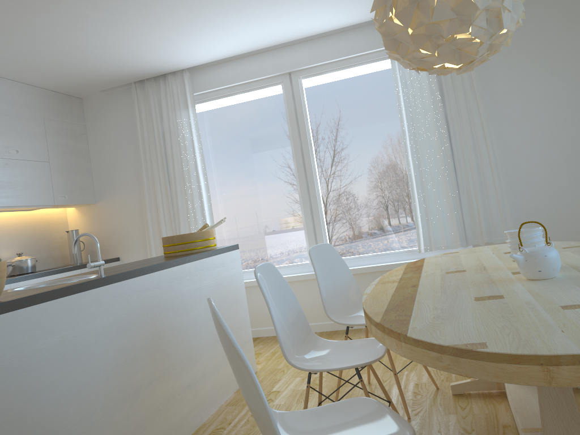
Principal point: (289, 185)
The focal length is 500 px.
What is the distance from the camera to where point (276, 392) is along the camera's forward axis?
3191 millimetres

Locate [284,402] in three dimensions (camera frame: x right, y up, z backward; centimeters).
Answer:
(-3, -130, -299)

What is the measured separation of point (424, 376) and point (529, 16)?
9.96 ft

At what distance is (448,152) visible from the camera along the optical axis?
4236 millimetres

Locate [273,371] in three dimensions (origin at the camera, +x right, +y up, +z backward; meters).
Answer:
(-0.12, -1.35, -3.64)

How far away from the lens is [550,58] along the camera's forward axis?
4.12 m

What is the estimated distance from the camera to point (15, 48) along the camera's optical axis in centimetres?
388

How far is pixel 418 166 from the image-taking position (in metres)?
4.36

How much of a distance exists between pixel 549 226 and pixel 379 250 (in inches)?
55.5

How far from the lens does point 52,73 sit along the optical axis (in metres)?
4.54

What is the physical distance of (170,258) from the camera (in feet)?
10.2

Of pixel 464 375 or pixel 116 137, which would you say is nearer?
pixel 464 375

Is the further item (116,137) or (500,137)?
(116,137)

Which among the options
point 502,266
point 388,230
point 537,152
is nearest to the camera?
point 502,266

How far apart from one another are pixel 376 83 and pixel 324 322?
2252mm

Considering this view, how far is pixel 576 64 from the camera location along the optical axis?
406 centimetres

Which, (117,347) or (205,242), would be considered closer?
(117,347)

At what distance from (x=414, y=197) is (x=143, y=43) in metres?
2.65

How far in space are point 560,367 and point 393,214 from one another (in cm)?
355

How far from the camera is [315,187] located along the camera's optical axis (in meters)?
4.74

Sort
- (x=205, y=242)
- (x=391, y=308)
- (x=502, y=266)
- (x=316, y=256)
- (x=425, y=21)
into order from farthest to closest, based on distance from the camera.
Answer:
(x=205, y=242), (x=316, y=256), (x=502, y=266), (x=425, y=21), (x=391, y=308)

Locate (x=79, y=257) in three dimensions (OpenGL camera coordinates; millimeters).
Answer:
(-2181, -748, -5195)

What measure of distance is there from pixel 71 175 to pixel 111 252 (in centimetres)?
90
